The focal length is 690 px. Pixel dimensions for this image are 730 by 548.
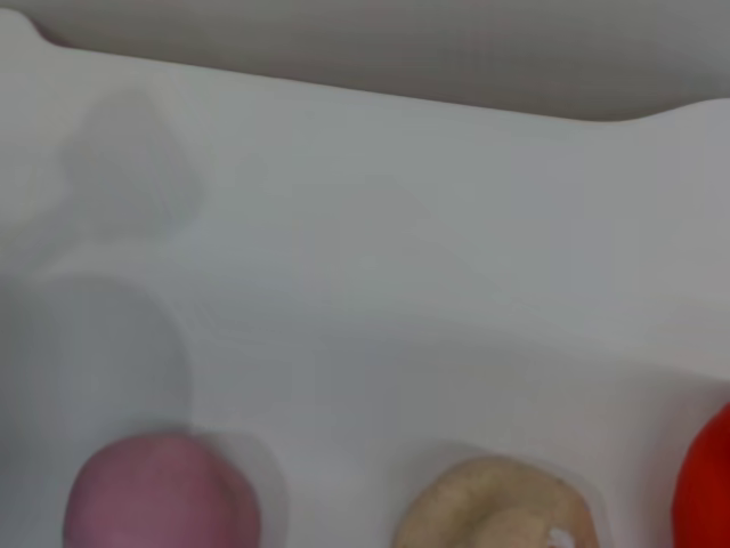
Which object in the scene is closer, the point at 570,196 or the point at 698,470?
the point at 698,470

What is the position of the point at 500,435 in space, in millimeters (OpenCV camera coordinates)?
(44, 55, 240)

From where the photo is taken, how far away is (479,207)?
0.291 m

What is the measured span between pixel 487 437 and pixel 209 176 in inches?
7.06

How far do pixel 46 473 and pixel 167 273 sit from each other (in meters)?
0.092

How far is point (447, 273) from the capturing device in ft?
0.911

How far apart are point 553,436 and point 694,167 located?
0.129m

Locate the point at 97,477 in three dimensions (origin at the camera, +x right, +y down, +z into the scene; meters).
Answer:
(-0.084, 0.061, 0.212)

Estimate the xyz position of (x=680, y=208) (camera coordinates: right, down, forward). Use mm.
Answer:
(121, -26, 274)

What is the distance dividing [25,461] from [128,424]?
0.042 metres

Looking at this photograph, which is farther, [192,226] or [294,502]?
[192,226]

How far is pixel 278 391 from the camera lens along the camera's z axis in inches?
10.41

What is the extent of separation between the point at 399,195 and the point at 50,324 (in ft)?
0.527

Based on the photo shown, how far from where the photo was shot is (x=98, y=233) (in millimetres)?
322

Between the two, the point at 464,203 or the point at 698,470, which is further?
the point at 464,203

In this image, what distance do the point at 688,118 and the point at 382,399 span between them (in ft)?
0.580

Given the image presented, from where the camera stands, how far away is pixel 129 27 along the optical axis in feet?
1.298

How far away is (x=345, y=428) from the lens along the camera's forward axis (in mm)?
252

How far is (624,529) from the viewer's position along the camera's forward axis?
0.219 m

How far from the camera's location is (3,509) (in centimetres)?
25.9

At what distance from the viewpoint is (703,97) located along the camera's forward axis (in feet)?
0.994
